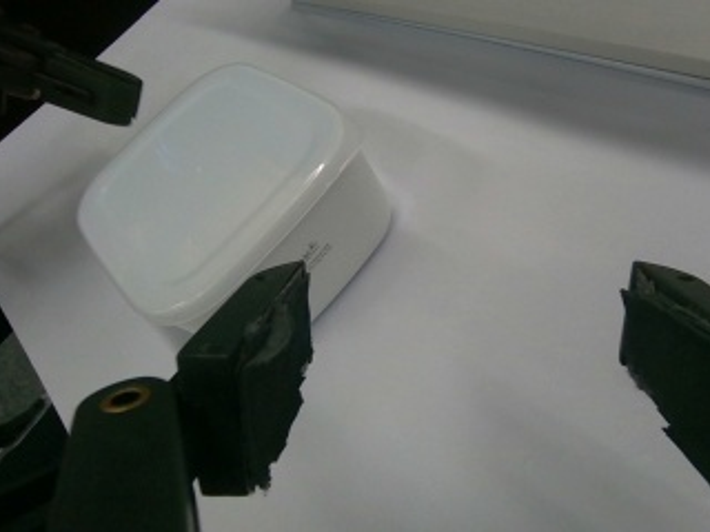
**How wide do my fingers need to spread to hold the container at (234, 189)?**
It's about 4.3 in across.

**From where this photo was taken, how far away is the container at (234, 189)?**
Around 7.8 in.

